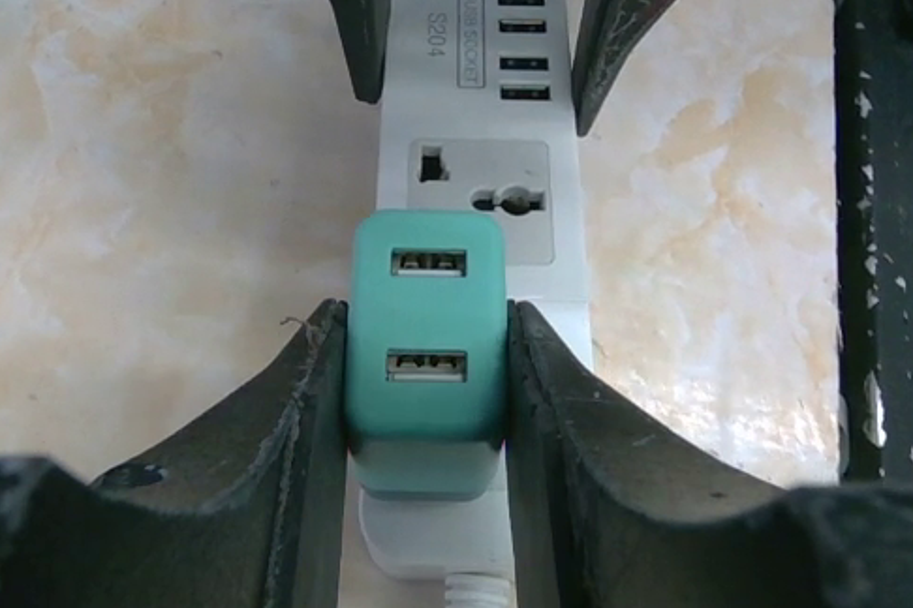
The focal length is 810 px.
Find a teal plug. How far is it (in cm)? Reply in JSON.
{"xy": [429, 306], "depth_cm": 12.9}
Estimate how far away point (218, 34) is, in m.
0.252
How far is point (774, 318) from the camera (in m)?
0.213
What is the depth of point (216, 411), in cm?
9.5
